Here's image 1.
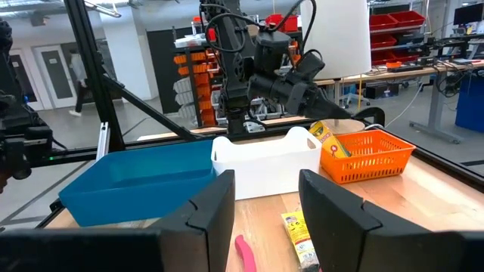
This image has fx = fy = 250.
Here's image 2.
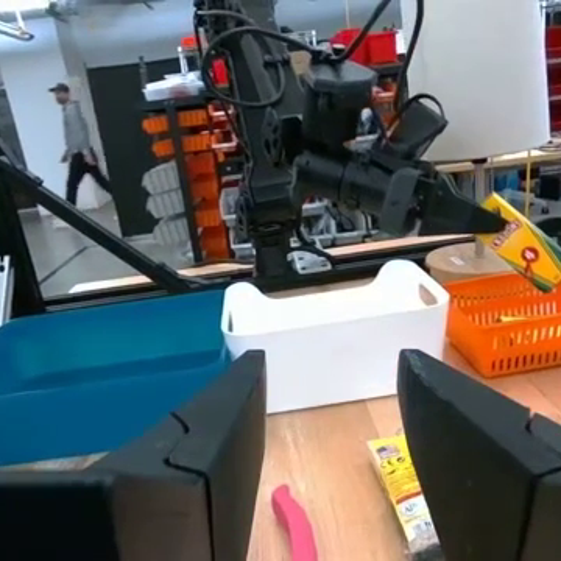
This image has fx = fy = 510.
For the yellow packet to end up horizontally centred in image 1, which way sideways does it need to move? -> Left.
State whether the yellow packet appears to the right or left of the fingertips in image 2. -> Right.
